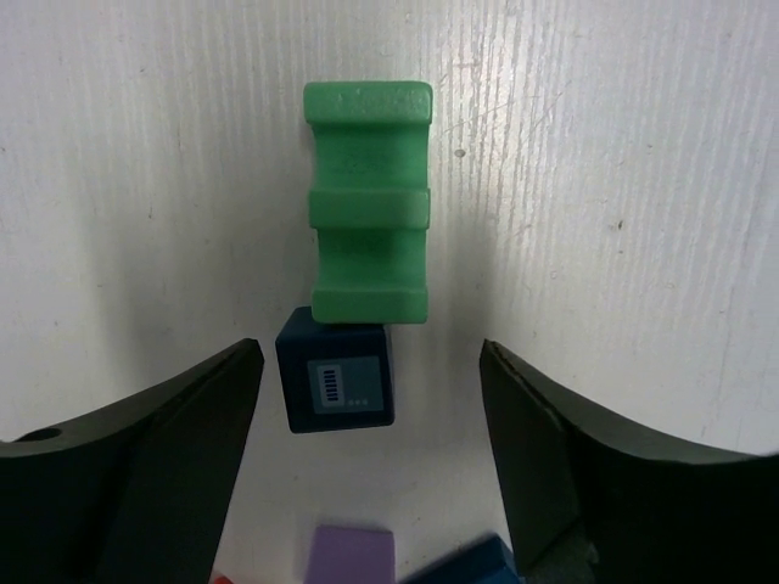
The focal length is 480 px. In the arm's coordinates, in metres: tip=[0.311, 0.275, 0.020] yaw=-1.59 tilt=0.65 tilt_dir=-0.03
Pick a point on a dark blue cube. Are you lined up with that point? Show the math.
Dark blue cube: pixel (336, 385)
Where the gripper would land, going straight down: (369, 352)
Offset right in the picture: about -0.008 m
Offset up in the picture: about -0.001 m
Picture right, in the arm's axes = (cos(yaw), sin(yaw)) = (cos(-1.59), sin(-1.59)) = (-0.019, -1.000)
Picture up, in the arm's axes = (-sin(yaw), cos(yaw)) = (1.000, -0.019)
Move = offset right * picture right + offset up * picture up = -0.008 * (-0.019, -1.000) + (-0.001) * (1.000, -0.019) = (-0.001, 0.008) m
Target = tip + move = (0.311, 0.275) + (-0.001, 0.008) = (0.310, 0.283) m
Distance to move = sqrt((-0.001)^2 + 0.008^2) = 0.008 m
Lined up (within 0.02 m)? 0.008 < 0.02, so yes
